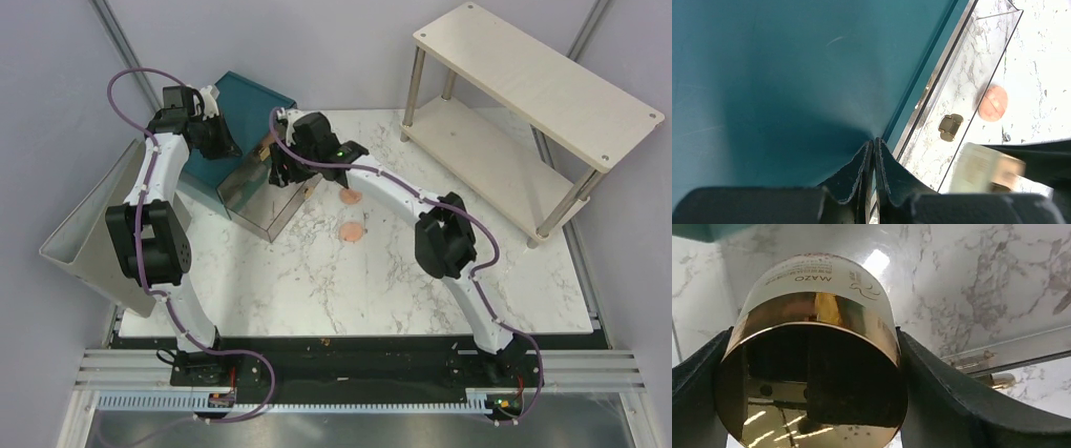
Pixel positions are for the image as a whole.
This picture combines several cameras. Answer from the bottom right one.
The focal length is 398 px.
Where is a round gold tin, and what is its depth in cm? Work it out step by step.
Pixel: (812, 381)
Opposite edges: (720, 361), (900, 361)
Size in pixels = 900 - 720 = 180 px
Actual size: about 5.0 cm
Depth = focal length * actual size / size in pixels = 398 * 5.0 / 180 = 11.1 cm
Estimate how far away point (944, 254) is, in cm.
25.8
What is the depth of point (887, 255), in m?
0.27
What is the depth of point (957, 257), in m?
0.26
